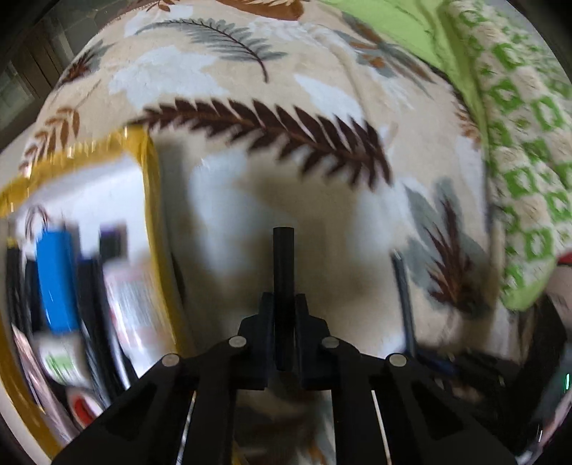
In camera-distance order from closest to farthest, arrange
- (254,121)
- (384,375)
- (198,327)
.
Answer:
(384,375)
(198,327)
(254,121)

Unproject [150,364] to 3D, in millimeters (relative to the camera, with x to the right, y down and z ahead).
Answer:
(-63, 58, 78)

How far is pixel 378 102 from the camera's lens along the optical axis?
0.526 feet

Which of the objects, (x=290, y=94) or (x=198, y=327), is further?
(x=290, y=94)

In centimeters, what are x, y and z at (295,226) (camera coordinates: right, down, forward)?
(0.7, -0.9, 13.6)

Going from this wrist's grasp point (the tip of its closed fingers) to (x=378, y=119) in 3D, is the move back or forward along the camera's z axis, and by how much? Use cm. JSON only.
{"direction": "forward", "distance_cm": 2.8}

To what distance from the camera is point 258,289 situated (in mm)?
126

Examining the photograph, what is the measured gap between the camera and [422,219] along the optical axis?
0.16m

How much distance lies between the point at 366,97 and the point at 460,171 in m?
0.14

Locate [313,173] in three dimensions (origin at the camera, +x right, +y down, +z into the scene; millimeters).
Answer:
(20, -46, 143)

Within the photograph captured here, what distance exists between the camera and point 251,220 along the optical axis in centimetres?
13.2

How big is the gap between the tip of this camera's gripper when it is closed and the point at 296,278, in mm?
14

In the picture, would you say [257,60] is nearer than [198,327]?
No

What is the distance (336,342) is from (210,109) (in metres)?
0.16

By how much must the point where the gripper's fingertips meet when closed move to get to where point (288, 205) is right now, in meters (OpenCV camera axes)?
(0.003, -0.057, 0.006)

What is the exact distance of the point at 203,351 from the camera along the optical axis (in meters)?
0.11

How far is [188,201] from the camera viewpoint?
0.413ft

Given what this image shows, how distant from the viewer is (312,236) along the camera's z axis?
0.14m

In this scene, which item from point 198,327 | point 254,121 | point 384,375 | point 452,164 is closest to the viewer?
point 384,375

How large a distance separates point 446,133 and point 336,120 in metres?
0.15

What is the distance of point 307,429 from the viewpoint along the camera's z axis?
11.5 centimetres

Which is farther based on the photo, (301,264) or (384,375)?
(301,264)

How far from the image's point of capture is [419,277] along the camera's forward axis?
147 millimetres

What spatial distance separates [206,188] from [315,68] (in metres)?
0.15

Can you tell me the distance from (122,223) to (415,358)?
231 millimetres

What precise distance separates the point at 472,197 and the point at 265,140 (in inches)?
9.01

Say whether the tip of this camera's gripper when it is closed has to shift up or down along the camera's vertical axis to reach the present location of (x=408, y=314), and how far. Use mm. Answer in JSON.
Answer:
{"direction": "down", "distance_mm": 20}
